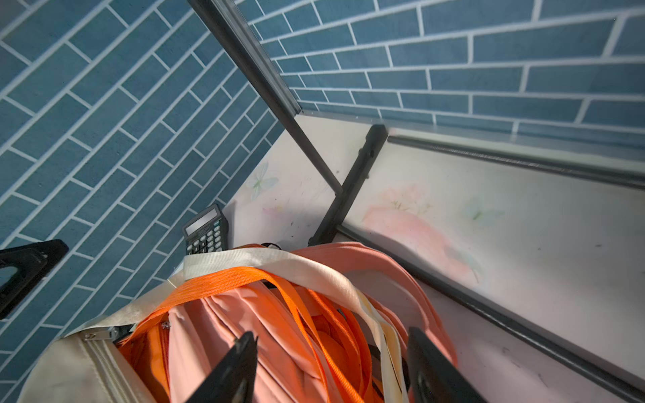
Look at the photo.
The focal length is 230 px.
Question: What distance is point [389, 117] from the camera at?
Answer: I'd say 48.0 centimeters.

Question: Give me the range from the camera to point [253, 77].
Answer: I'd say 23.9 centimeters.

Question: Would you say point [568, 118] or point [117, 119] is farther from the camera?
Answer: It's point [117, 119].

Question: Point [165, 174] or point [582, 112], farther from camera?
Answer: The more distant is point [165, 174].

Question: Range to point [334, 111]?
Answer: 58.7 centimeters, roughly.

